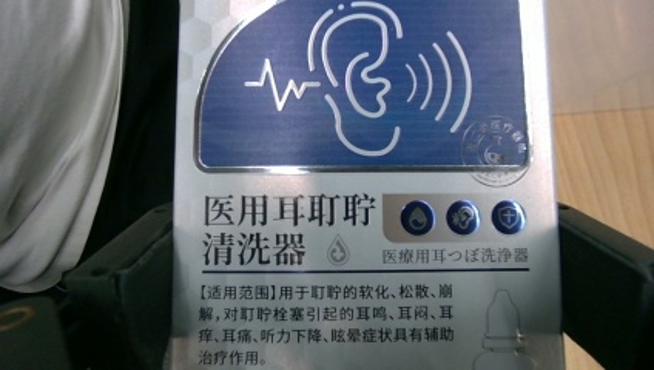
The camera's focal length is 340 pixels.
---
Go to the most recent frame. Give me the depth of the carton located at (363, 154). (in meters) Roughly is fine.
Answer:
around 0.07 metres
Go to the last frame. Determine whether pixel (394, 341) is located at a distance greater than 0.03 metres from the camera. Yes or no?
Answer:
yes
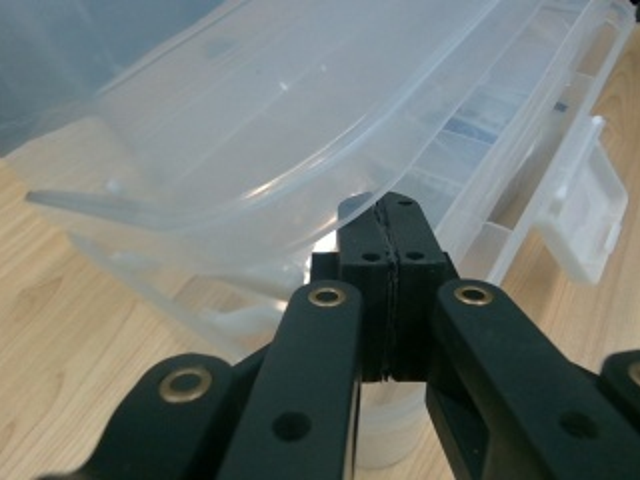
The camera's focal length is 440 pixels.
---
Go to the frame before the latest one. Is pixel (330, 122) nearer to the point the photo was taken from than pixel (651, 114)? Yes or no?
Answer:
yes
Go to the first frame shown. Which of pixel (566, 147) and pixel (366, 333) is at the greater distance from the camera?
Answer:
pixel (566, 147)
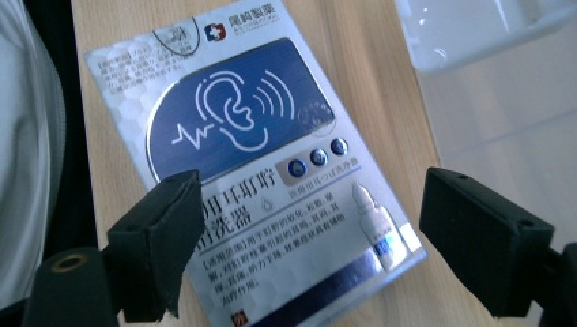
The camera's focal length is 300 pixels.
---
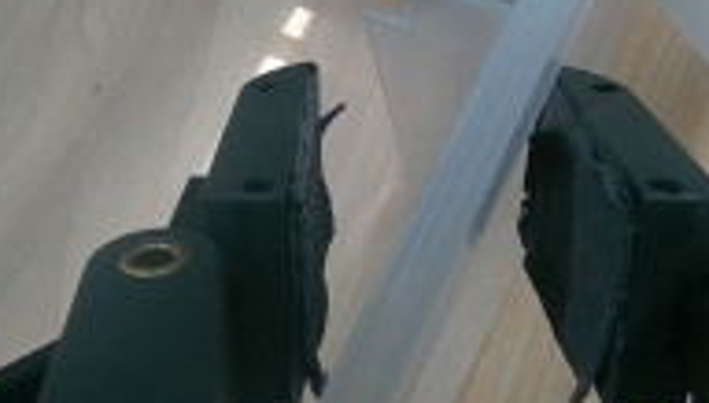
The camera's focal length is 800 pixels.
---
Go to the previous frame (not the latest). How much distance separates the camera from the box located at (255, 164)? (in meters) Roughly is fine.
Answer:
around 0.13 metres
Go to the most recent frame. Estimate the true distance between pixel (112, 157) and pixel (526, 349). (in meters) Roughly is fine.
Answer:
around 0.11 metres
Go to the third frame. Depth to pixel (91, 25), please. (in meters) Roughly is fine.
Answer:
around 0.16 metres
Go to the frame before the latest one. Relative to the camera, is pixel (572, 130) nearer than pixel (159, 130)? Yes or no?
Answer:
no
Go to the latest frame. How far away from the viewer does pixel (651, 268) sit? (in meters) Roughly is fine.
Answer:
around 0.08 metres
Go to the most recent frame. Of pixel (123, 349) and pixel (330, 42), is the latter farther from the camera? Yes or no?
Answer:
yes
